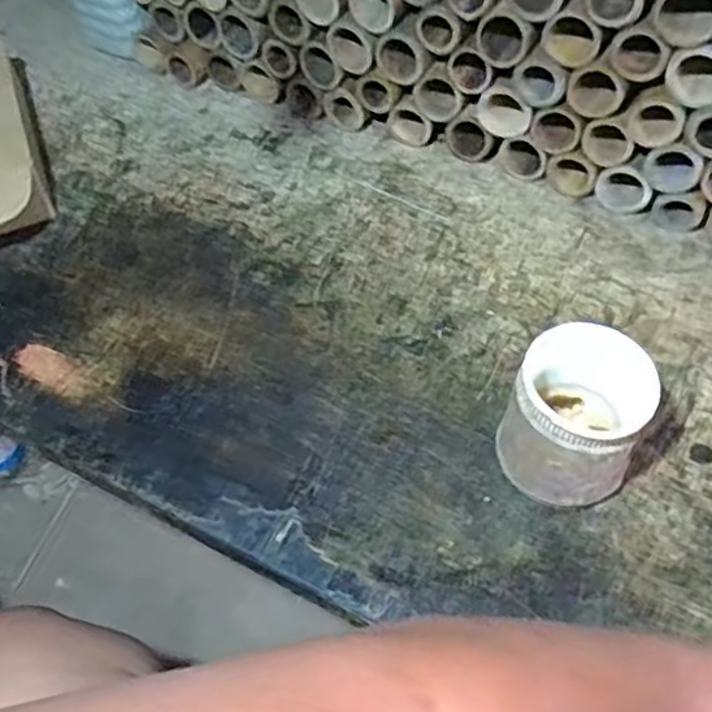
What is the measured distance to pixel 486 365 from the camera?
68.4 cm

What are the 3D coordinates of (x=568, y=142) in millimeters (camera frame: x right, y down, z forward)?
(224, -225, 785)

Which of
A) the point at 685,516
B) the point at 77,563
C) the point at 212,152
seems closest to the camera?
the point at 685,516

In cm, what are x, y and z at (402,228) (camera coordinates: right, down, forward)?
(4.9, -13.7, 79.7)

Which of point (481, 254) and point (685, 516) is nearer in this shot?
point (685, 516)

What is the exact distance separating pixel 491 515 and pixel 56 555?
0.835 metres

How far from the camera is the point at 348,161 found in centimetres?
86.8

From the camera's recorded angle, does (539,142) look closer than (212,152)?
Yes

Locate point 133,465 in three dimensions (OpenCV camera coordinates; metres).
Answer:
(-0.196, 0.097, 0.652)

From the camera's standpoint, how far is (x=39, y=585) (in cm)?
113.8

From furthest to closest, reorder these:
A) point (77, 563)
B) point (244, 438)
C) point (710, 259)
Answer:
point (77, 563) → point (710, 259) → point (244, 438)

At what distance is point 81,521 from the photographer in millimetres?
1188

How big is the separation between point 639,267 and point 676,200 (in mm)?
78

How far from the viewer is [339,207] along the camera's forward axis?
32.31 inches

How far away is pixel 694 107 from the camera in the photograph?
2.234 ft

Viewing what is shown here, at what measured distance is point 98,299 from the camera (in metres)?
0.766

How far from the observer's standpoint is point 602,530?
0.582 m

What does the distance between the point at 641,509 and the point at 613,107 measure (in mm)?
390

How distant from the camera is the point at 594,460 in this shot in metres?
0.534

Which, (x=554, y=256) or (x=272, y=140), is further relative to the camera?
(x=272, y=140)

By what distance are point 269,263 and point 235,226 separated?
7.0 centimetres

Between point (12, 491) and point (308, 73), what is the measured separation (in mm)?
837

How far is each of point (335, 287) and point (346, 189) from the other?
14.9 cm
